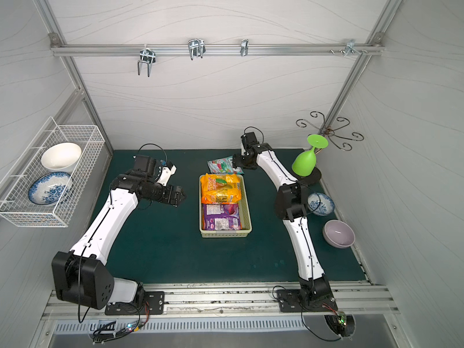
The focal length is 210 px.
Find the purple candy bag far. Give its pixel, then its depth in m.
(216, 216), 0.894 m
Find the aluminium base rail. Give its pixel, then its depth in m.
(206, 299), 0.764 m
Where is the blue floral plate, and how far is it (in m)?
(48, 189), 0.661 m
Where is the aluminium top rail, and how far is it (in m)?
(57, 49), 0.786 m
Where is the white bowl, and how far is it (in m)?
(55, 155), 0.714 m
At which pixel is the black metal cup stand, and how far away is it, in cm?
(328, 130), 87.2 cm
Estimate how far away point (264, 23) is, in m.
0.783
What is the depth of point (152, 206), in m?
0.699
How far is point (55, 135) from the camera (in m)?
0.759
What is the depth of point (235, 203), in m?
0.953
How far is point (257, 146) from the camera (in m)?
0.841
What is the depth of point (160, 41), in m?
0.818
